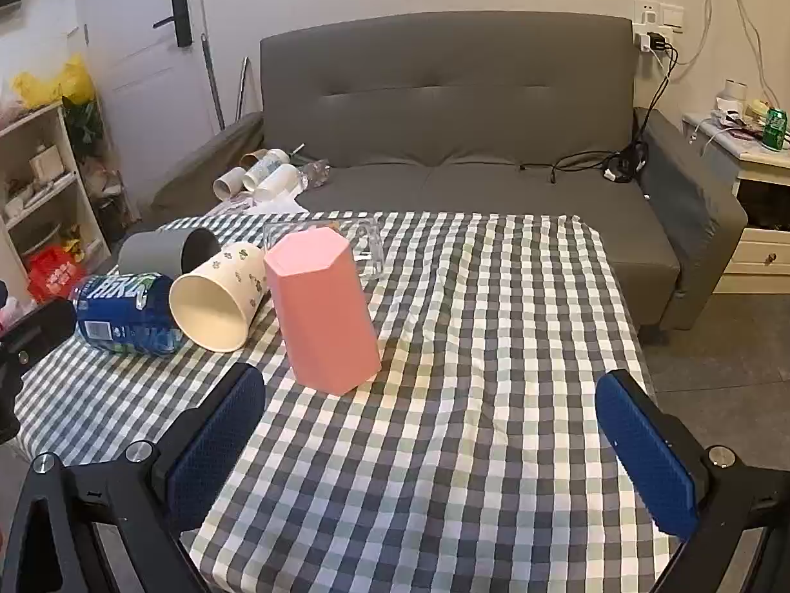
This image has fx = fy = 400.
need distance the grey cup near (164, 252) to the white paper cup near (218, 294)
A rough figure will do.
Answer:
8 centimeters.
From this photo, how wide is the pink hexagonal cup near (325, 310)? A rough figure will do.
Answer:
6 centimeters.
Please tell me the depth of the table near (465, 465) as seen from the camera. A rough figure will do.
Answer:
20 centimeters.
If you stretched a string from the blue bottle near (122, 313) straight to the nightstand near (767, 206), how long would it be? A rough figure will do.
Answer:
150 centimeters.
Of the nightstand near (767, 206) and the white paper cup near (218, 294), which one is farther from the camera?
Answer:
The nightstand.
